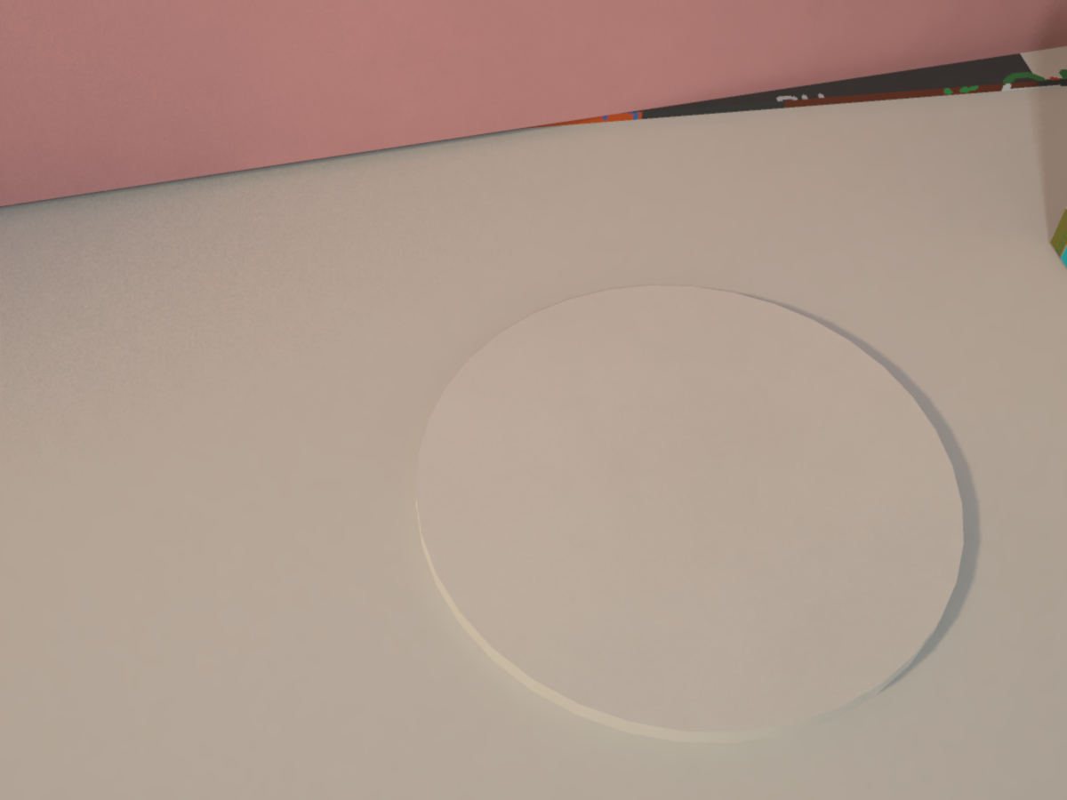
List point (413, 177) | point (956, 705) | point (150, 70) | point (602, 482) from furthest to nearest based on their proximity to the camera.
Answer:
point (413, 177) → point (150, 70) → point (602, 482) → point (956, 705)

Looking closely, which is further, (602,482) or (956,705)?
(602,482)

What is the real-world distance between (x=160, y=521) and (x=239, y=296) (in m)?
0.057

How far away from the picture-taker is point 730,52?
0.309 meters

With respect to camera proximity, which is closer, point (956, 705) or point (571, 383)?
point (956, 705)

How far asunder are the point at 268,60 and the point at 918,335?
0.485 feet

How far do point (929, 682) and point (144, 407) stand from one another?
153 mm

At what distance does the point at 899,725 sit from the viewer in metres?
0.217

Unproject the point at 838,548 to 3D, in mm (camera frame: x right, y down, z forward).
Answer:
(54, 27, 234)

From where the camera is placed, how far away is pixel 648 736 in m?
0.214

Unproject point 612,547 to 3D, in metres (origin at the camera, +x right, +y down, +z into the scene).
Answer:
(0.014, 0.026, 0.233)

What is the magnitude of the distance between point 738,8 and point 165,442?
160 millimetres

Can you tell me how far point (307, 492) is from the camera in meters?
0.243

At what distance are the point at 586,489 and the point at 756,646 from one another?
0.042 meters

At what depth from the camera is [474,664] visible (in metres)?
0.222

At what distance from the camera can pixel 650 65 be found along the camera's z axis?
305 millimetres

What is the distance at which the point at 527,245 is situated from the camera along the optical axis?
0.942ft

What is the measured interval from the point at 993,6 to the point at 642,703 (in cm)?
20.3

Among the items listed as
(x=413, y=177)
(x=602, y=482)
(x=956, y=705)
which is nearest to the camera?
(x=956, y=705)

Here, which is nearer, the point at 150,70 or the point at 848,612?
the point at 848,612

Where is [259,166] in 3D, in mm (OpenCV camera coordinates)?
(-62, -53, 297)

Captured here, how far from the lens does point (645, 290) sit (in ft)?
0.898

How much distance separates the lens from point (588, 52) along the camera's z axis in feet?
0.977
